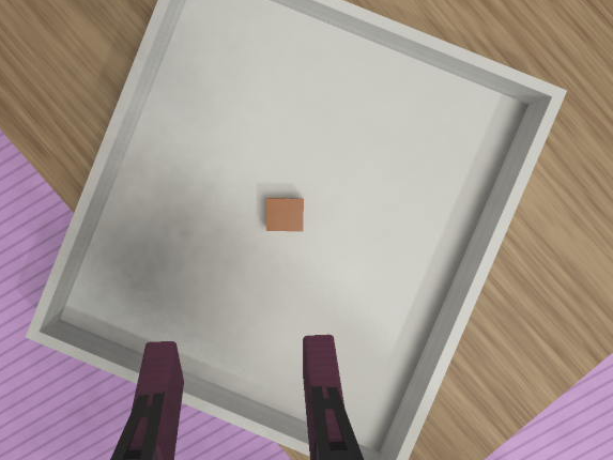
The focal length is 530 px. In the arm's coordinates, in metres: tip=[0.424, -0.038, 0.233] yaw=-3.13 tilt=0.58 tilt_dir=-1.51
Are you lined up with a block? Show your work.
Block: at (285, 214)
Going straight down, the gripper lands at: (267, 260)
Offset right in the image ≈ 0.013 m
Offset up in the image ≈ 0.031 m
Image right, in the arm's axes = (cos(yaw), sin(yaw)) = (cos(-3.13), sin(-3.13)) = (-1.000, -0.012)
Image up, in the arm's axes = (-sin(yaw), cos(yaw)) = (0.012, -1.000)
Move = offset right · image right + offset up · image up = 0.013 · (-1.000, -0.012) + 0.031 · (0.012, -1.000) = (-0.013, -0.031) m
Target = tip + move = (0.424, -0.038) + (-0.013, -0.031) = (0.411, -0.069) m
Length of the move = √((-0.013)² + (-0.031)²) = 0.034 m
Lined up (within 0.02 m)? 0.034 ≥ 0.02, so no
